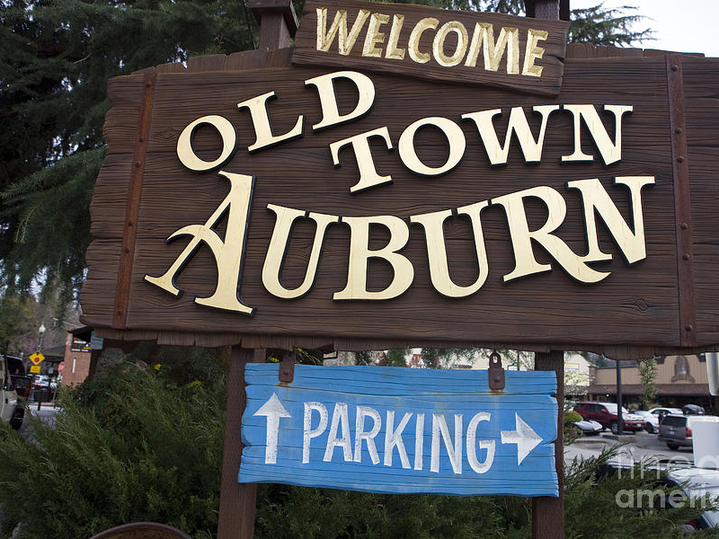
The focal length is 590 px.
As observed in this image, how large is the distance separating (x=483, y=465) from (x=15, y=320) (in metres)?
47.6

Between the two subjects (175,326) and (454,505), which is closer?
(175,326)

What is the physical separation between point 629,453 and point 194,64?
459 centimetres

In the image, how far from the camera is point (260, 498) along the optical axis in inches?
157

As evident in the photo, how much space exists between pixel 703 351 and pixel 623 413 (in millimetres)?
29448

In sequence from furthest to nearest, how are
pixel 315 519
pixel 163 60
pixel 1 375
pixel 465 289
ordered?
pixel 1 375 → pixel 163 60 → pixel 315 519 → pixel 465 289

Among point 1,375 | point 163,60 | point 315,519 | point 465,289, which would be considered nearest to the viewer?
point 465,289

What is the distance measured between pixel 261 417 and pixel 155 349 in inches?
197

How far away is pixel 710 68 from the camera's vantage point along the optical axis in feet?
9.56

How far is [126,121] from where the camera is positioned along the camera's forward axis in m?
3.30

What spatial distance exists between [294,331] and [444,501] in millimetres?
1892

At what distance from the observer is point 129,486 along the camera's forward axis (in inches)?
149

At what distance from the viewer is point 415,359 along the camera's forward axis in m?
9.54

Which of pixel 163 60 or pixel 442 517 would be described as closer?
pixel 442 517

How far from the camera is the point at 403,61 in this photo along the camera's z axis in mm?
3119

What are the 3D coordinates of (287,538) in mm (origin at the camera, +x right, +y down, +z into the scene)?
(-446, 1664, 3649)

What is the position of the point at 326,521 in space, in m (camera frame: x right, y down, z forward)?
(-0.20, 1.53, 3.58)

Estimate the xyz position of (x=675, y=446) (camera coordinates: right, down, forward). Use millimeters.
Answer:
(11752, 6570, 21540)

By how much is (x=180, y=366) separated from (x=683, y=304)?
18.6 feet

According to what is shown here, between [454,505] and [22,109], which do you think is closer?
[454,505]

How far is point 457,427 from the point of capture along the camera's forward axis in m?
2.67

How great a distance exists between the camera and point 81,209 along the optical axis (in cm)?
608

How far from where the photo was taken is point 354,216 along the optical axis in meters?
2.96
